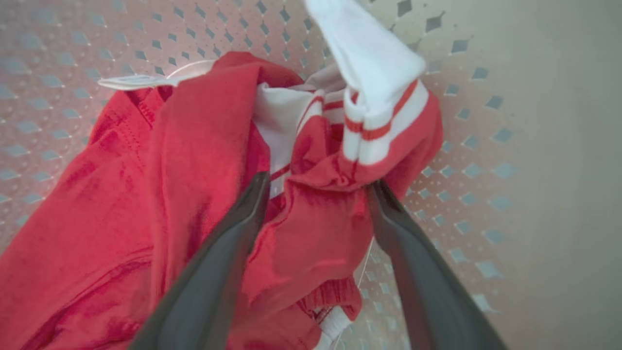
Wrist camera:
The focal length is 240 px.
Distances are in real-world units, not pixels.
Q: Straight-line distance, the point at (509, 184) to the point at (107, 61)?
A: approx. 20.0 cm
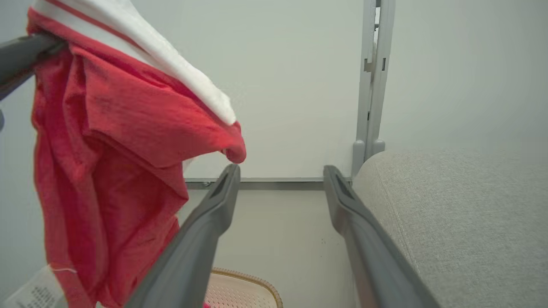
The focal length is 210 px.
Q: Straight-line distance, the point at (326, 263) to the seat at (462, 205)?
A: approx. 41.6 cm
